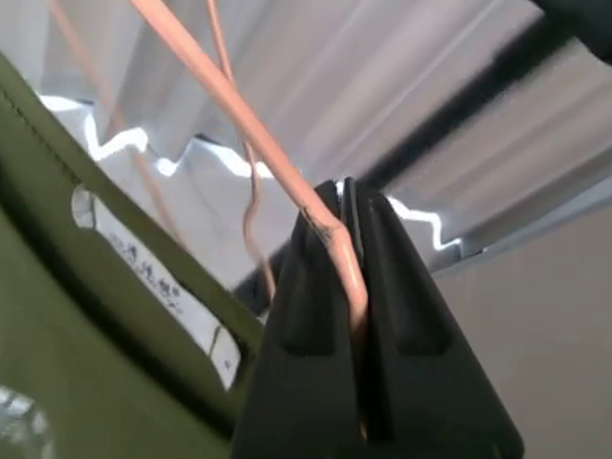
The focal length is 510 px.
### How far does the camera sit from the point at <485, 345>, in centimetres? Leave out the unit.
140.3

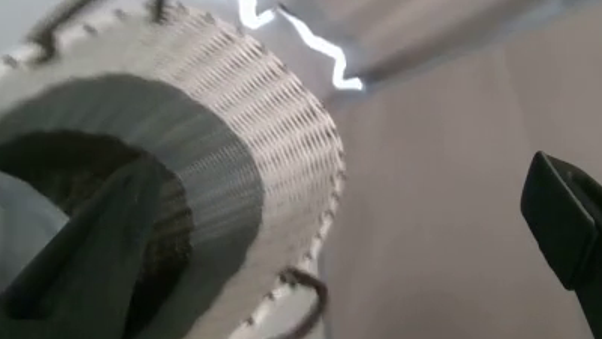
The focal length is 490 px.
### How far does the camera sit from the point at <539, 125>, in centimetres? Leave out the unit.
97.4

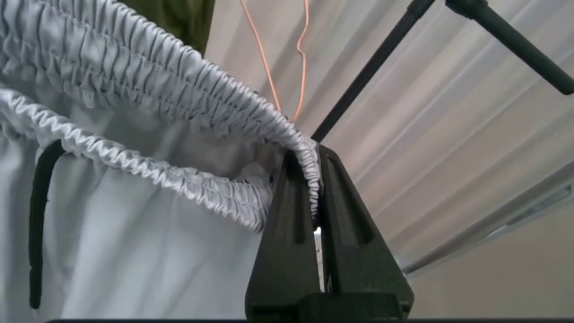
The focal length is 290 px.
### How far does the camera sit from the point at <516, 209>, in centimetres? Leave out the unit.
126.4

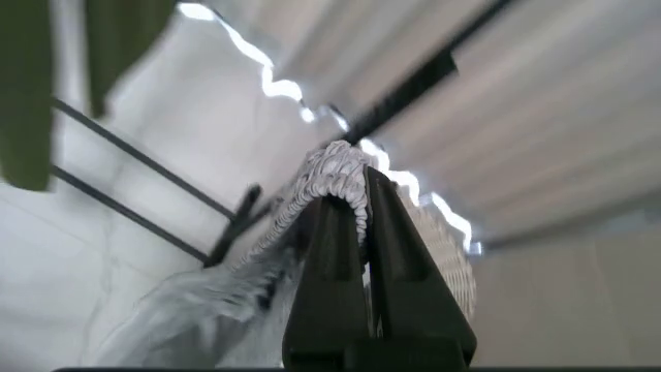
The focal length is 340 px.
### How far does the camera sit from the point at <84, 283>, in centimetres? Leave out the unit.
70.3

